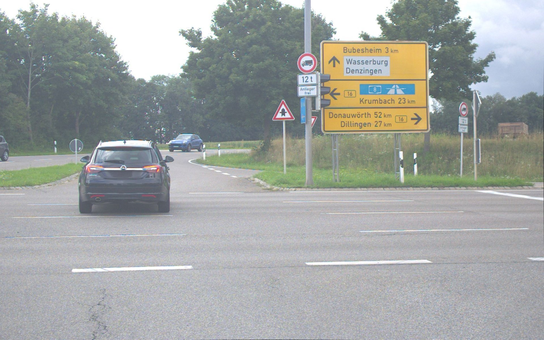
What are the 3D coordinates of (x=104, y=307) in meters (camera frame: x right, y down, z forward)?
(-1.56, 1.32, 9.13)

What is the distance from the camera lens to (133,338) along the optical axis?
25.4ft

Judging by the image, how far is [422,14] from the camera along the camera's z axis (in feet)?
158

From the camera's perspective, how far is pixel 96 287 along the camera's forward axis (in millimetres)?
10359

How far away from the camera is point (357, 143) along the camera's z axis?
5156 cm

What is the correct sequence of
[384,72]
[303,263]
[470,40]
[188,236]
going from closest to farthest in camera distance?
1. [303,263]
2. [188,236]
3. [384,72]
4. [470,40]

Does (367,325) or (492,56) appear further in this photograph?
(492,56)

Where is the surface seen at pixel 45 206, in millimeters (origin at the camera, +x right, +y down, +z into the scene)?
(-4796, 843, 20726)

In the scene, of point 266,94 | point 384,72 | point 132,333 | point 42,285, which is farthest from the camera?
point 266,94

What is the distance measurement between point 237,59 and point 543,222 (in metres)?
42.0

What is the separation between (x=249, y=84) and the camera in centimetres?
5842

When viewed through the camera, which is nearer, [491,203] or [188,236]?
[188,236]

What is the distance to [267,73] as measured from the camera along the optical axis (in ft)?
190

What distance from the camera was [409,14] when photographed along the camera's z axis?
154ft

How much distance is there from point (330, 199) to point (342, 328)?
15025 mm

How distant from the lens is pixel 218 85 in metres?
59.5

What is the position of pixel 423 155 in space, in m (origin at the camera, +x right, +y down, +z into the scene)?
(6.62, -0.47, 41.84)

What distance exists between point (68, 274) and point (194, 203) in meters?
10.5

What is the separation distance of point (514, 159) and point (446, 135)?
9619mm

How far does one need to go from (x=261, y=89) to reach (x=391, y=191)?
108 ft

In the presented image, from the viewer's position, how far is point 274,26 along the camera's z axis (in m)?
57.6

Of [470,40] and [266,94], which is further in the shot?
[266,94]

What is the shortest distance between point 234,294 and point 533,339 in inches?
127
